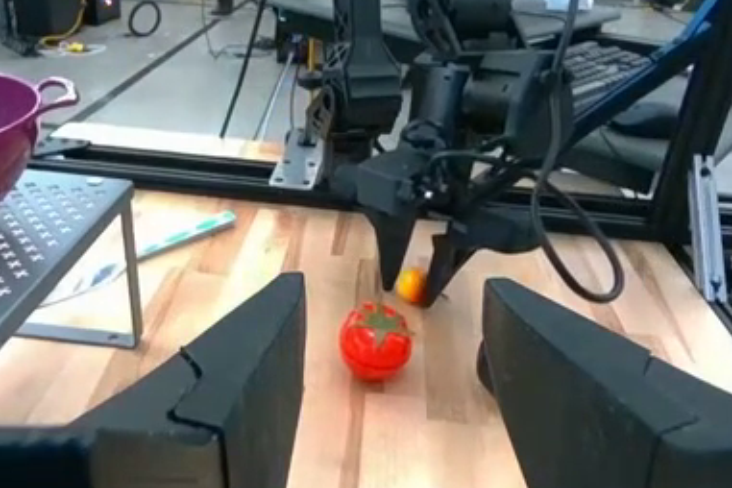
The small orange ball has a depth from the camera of 55.0 centimetres.
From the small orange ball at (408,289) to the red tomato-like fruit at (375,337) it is 11.7 centimetres.
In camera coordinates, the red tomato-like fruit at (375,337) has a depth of 43.9 centimetres.
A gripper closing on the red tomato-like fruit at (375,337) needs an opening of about 5.1 centimetres.
